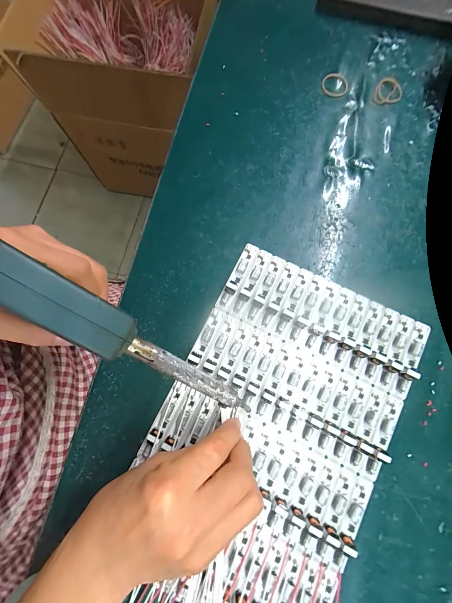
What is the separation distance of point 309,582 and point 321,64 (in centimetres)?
52.1

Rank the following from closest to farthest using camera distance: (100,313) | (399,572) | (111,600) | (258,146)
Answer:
1. (100,313)
2. (111,600)
3. (399,572)
4. (258,146)

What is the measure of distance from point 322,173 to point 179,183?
0.156 meters

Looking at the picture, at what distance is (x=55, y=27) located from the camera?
71.9 centimetres

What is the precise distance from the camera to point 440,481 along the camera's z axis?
0.760ft

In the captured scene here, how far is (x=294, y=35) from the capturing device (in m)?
0.336

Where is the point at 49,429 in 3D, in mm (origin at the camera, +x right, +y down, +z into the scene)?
(-178, 129, 273)

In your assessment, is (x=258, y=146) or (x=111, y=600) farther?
(x=258, y=146)

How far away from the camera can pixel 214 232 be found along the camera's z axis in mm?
286

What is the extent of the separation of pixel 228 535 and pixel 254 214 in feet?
0.878

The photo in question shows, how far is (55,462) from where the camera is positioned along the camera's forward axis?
10.73 inches

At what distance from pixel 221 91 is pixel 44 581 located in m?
0.462

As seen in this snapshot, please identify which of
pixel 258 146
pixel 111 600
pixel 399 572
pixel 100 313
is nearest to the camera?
pixel 100 313

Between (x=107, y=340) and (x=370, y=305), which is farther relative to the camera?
(x=370, y=305)

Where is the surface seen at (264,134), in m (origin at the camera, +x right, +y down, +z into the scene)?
(0.044, -0.190, 0.308)

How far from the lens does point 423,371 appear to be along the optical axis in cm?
25.0

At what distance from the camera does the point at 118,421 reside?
247 mm

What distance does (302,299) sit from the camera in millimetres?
263

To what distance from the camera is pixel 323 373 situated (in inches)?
9.89

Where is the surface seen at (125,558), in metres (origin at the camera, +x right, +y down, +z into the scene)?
(-0.059, 0.151, 0.160)

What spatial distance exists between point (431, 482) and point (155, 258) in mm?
323

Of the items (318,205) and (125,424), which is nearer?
(125,424)

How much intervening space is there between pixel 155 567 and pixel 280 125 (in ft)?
1.320
